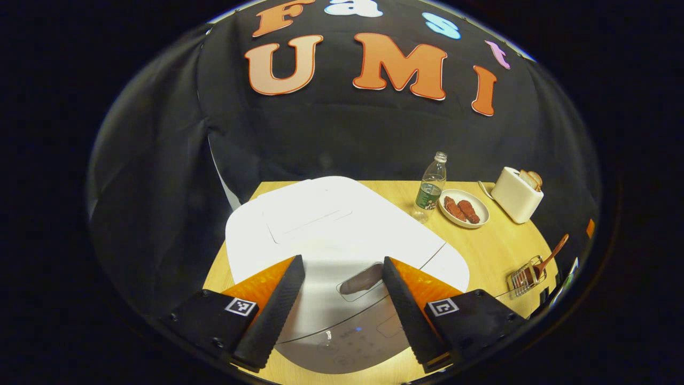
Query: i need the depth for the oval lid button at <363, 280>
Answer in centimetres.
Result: 14.4 cm.
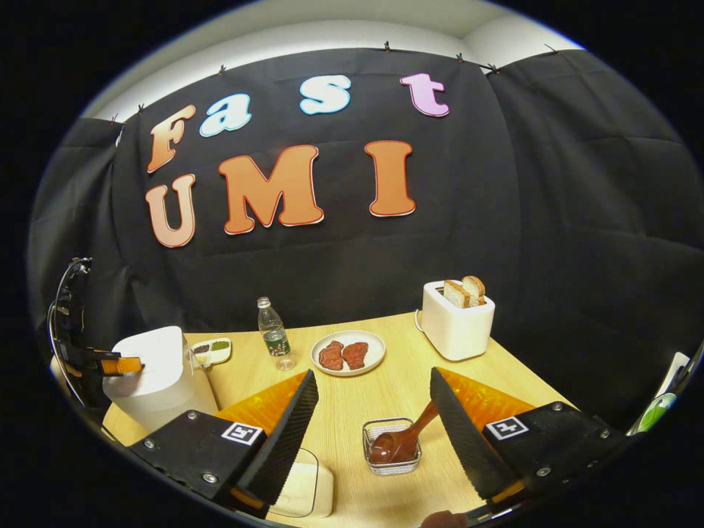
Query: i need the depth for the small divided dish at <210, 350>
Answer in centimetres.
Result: 62.2 cm.
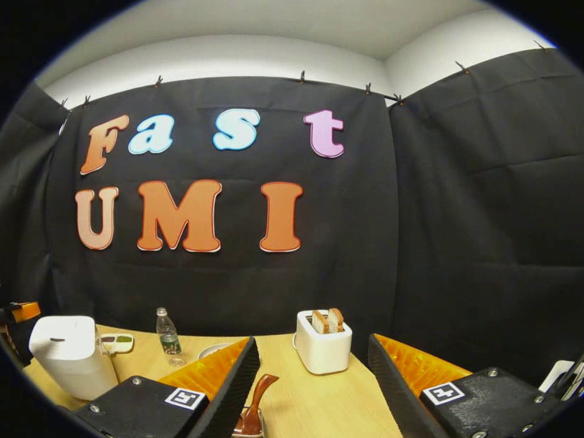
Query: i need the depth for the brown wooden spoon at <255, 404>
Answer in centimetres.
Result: 26.0 cm.
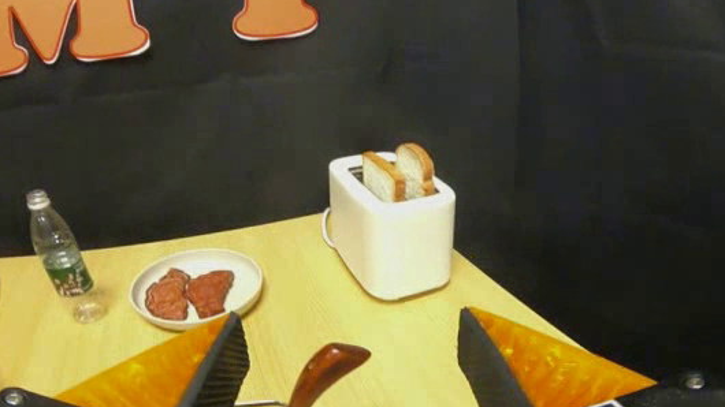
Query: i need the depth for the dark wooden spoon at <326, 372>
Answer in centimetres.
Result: 25.7 cm.
